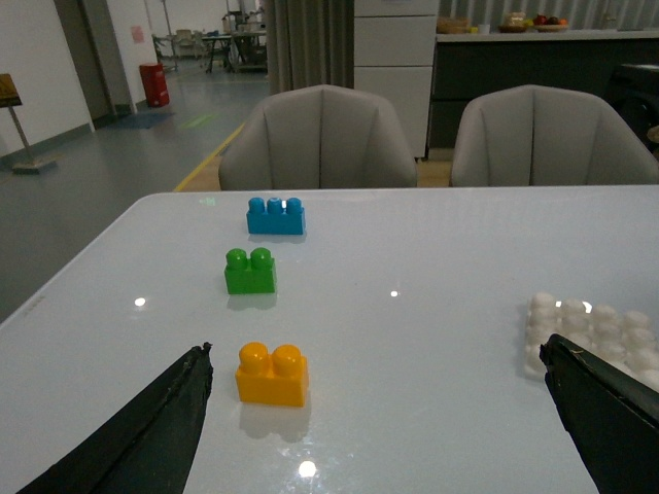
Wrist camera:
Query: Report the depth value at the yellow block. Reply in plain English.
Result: It's roughly 14.8 inches from the lens.
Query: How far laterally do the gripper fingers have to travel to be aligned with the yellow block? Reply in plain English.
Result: I'd say 2.4 inches to the left.
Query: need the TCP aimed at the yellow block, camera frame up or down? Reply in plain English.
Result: Down, in the image.
